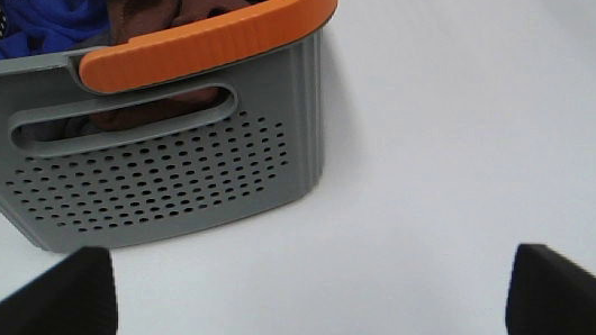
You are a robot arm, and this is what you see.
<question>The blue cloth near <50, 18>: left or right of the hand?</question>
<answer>I'd say left.</answer>
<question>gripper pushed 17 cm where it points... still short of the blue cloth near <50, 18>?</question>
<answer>Yes.</answer>
